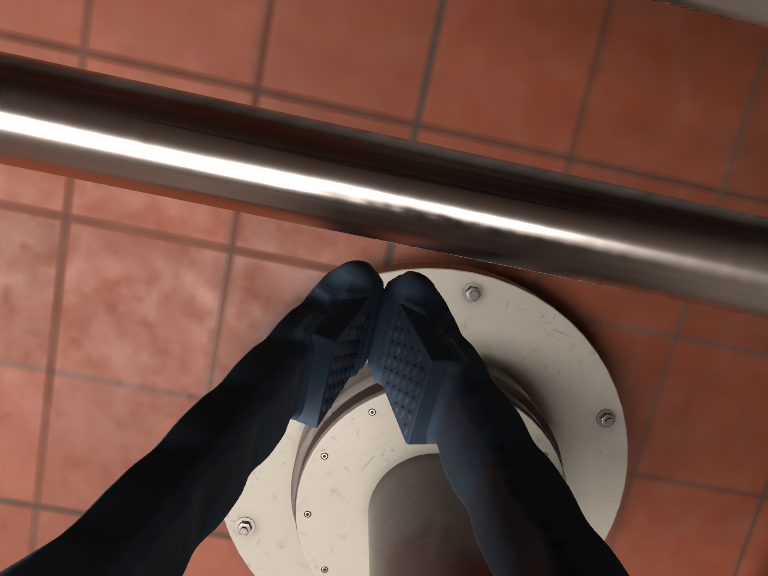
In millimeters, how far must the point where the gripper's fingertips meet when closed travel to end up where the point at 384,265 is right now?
593

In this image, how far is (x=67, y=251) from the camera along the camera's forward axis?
74.9 cm

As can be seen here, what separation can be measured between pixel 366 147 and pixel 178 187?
0.124 feet

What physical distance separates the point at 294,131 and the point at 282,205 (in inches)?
0.57

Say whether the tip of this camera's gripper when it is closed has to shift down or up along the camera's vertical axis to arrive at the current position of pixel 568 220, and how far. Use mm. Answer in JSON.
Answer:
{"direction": "up", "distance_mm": 21}

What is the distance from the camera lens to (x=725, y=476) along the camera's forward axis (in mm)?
850

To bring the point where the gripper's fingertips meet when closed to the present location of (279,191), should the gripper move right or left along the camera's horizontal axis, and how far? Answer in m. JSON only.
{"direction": "left", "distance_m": 0.018}

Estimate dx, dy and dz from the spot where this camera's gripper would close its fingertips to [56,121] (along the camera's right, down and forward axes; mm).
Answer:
(-59, -38, -65)

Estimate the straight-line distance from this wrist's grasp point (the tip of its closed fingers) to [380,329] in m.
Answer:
0.012

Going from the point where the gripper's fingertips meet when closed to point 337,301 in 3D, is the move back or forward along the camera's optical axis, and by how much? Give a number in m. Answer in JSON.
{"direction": "back", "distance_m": 0.025}

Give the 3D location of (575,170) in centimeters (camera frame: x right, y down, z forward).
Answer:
(24.1, -14.8, 75.4)

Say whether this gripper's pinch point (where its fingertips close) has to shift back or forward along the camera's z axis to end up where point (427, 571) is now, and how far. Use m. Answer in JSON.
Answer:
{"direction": "forward", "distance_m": 0.310}

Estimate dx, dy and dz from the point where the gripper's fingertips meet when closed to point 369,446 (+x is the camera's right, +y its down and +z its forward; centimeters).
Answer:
(-1.4, 16.9, 49.2)

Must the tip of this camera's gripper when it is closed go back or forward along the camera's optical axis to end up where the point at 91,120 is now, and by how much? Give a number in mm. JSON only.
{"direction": "back", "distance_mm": 65}

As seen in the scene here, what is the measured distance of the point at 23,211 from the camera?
2.418 ft

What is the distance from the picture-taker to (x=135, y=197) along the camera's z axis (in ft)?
2.424

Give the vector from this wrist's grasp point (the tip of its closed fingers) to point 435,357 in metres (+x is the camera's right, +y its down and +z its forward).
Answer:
(0.014, 0.008, -0.040)

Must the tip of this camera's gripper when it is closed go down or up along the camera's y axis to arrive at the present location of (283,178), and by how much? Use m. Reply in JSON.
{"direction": "up", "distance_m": 0.029}

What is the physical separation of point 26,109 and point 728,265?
0.460ft

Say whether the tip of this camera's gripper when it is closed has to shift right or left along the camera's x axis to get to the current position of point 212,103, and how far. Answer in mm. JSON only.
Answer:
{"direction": "left", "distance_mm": 31}
